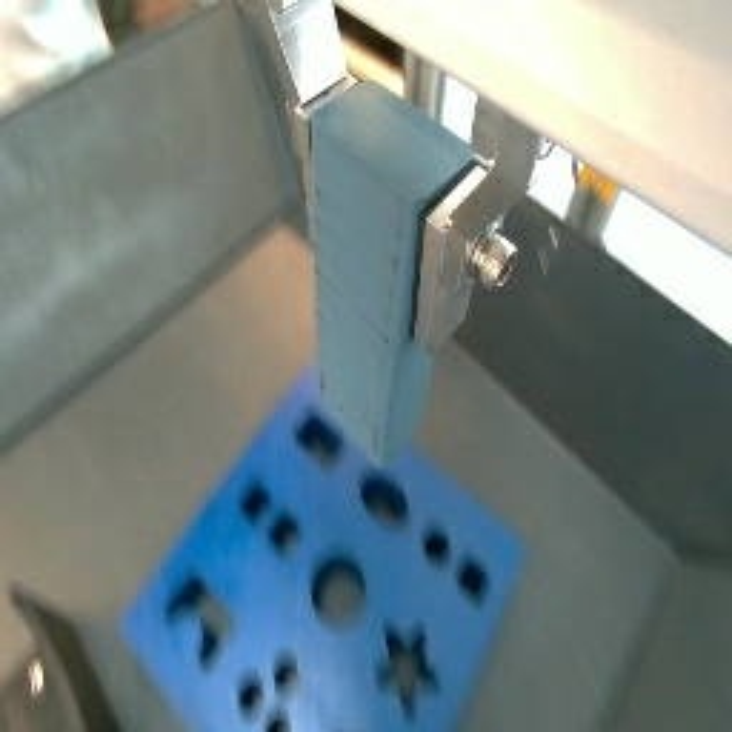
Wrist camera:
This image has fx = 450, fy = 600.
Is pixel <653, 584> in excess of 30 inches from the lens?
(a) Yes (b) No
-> (b) No
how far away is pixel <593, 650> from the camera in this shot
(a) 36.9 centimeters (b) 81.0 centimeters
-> (a) 36.9 centimeters
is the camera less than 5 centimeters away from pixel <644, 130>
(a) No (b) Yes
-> (a) No
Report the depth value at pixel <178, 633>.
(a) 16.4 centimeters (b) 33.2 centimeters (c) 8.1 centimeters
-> (b) 33.2 centimeters
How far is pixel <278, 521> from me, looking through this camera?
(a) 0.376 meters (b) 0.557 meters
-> (a) 0.376 meters
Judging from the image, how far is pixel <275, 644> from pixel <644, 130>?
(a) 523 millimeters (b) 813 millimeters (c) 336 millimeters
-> (c) 336 millimeters
